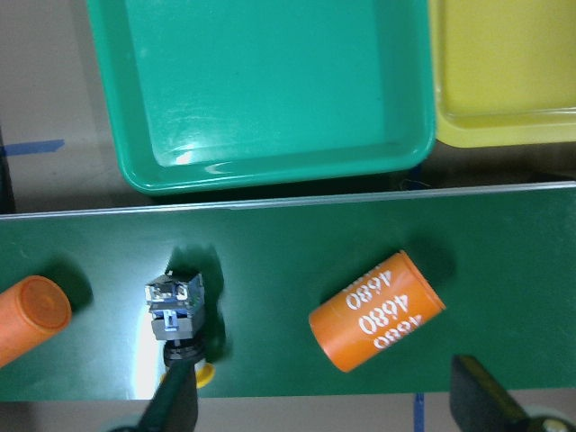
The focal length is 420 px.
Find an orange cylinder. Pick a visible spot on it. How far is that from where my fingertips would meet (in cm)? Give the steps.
Where the fingertips would meet: pixel (320, 366), depth ≈ 16.0 cm
Orange cylinder: pixel (382, 306), depth ≈ 26.2 cm
Ahead = object depth − fingertip depth = 26.2 − 16.0 = 10.2 cm
Right of the fingertips ≈ 4.7 cm
Down from the fingertips ≈ -0.1 cm
Straight-line distance = √(ahead² + right² + down²) = √(10.2² + 4.7² + (-0.1)²) = 11.2 cm
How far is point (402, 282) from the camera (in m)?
0.259
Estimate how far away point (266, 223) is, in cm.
29.5
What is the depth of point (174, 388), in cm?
12.3
